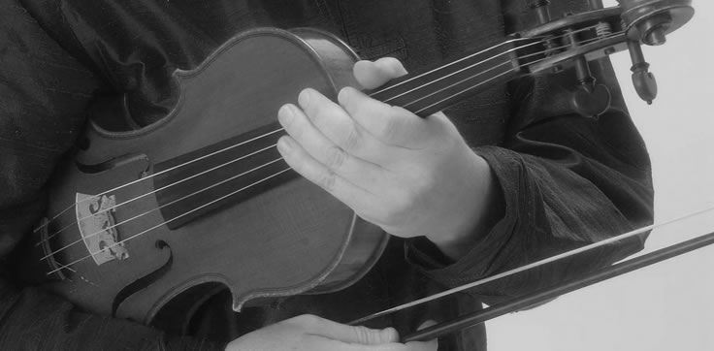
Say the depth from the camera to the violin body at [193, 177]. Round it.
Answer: around 69 centimetres
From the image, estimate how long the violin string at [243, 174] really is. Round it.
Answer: around 38 centimetres
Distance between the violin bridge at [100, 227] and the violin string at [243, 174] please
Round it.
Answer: around 12 centimetres
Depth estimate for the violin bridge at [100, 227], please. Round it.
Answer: around 72 centimetres
